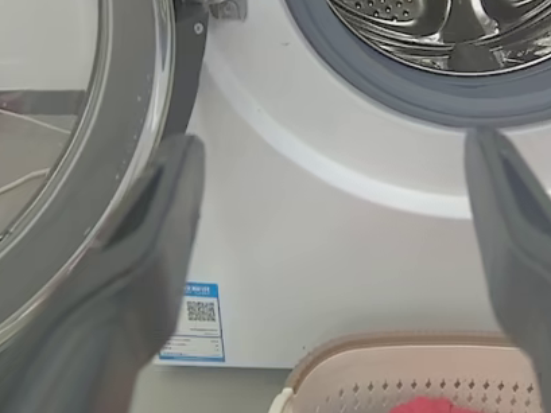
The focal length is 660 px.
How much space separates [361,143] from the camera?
22.00 inches

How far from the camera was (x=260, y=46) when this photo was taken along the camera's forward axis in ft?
1.711

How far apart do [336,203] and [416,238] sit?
80mm

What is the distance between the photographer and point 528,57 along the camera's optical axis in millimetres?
530

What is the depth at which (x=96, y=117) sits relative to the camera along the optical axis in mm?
386

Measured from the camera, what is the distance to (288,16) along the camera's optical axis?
50.5cm

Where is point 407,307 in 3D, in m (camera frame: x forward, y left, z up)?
(0.640, -0.125, -0.096)

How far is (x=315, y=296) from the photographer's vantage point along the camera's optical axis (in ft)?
2.120

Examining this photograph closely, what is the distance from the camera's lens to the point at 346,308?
0.650m

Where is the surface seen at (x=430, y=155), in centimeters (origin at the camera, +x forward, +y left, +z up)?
(55.7, -13.2, 4.3)

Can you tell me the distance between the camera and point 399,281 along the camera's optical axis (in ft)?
2.041

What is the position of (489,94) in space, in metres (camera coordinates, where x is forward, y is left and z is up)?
(0.525, -0.176, 0.091)

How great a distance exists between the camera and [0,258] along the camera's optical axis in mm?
386
